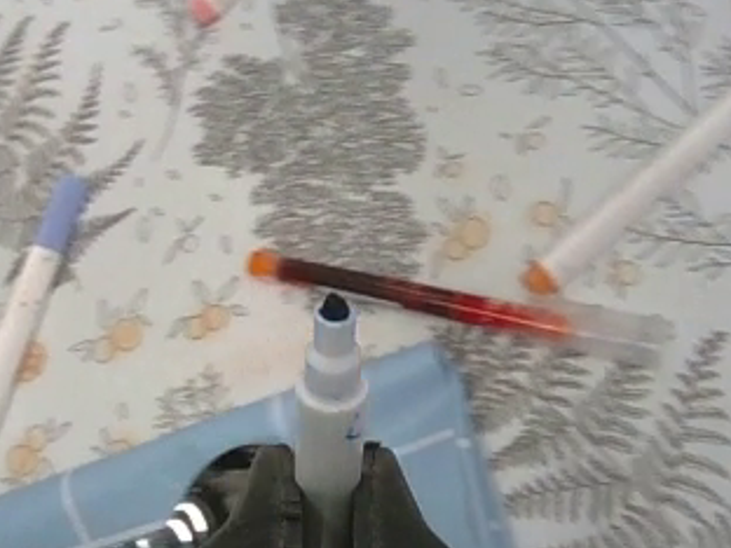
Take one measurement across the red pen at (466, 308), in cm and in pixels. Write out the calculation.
Real size ≈ 13.9 cm
Endpoints: (249, 271), (663, 342)
Size in pixels = √((663 - 249)² + (342 - 271)²) = 420 px
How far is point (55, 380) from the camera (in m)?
0.345
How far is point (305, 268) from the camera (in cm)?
31.5
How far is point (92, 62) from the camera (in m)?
0.374
